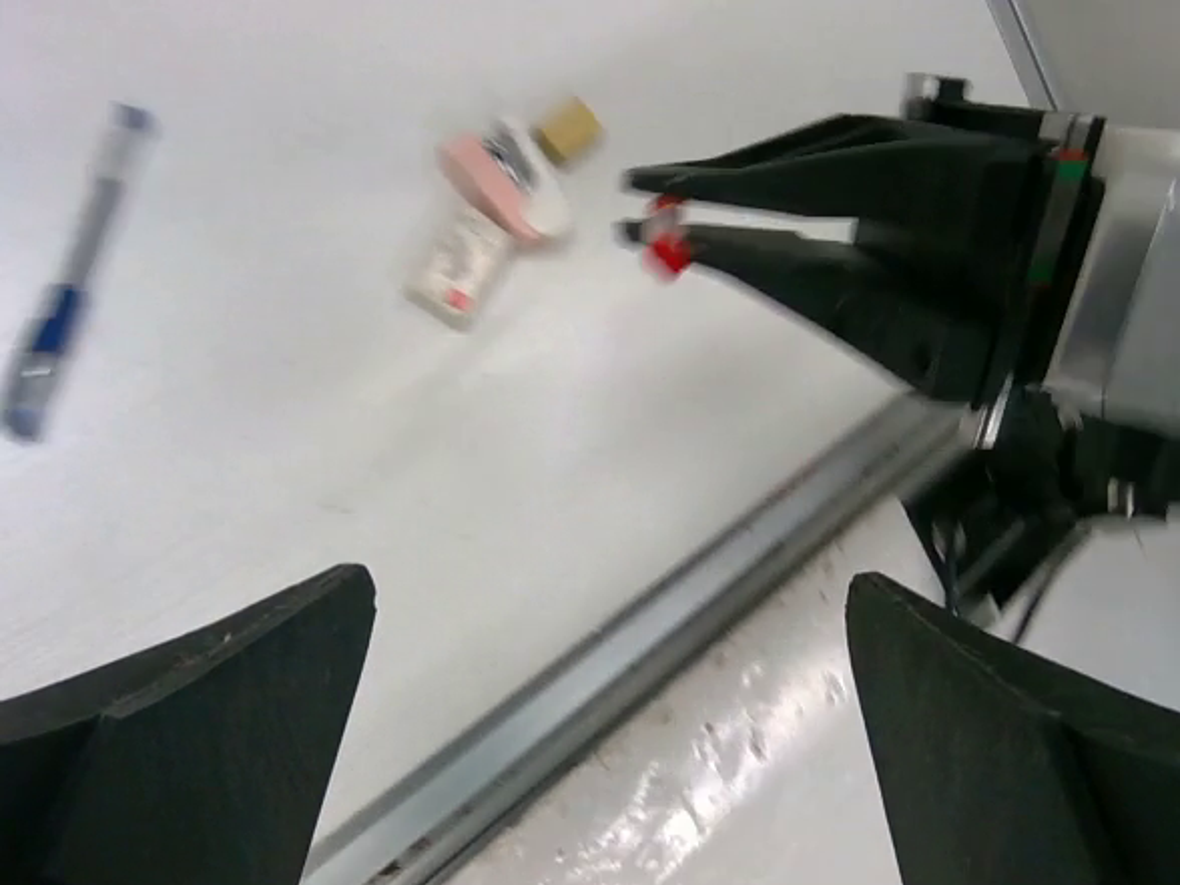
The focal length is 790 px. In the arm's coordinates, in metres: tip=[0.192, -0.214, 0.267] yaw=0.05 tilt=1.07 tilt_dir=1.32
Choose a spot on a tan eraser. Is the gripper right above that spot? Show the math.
Tan eraser: pixel (568, 129)
Where the gripper would land: (374, 581)
Error right in the image ~ 0.086 m
Error up in the image ~ 0.237 m
Image right, in the arm's axes = (cos(yaw), sin(yaw)) = (cos(0.05), sin(0.05)) = (0.999, 0.050)
Image up, in the arm's axes = (-sin(yaw), cos(yaw)) = (-0.050, 0.999)
Move = error right * image right + error up * image up = 0.086 * (0.999, 0.050) + 0.237 * (-0.050, 0.999) = (0.074, 0.241) m
Goal = tip + move = (0.192, -0.214) + (0.074, 0.241) = (0.266, 0.027) m
Distance to move = sqrt(0.074**2 + 0.241**2) = 0.252 m
Lined up (within 0.02 m)? 0.252 >= 0.02, so no
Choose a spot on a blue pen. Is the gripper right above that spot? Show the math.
Blue pen: pixel (47, 350)
Where the gripper would land: (374, 581)
Error right in the image ~ -0.133 m
Error up in the image ~ 0.092 m
Image right, in the arm's axes = (cos(yaw), sin(yaw)) = (cos(0.05), sin(0.05)) = (0.999, 0.050)
Image up, in the arm's axes = (-sin(yaw), cos(yaw)) = (-0.050, 0.999)
Move = error right * image right + error up * image up = -0.133 * (0.999, 0.050) + 0.092 * (-0.050, 0.999) = (-0.137, 0.085) m
Goal = tip + move = (0.192, -0.214) + (-0.137, 0.085) = (0.055, -0.129) m
Distance to move = sqrt((-0.137)**2 + 0.085**2) = 0.161 m
Lined up (within 0.02 m)? 0.161 >= 0.02, so no
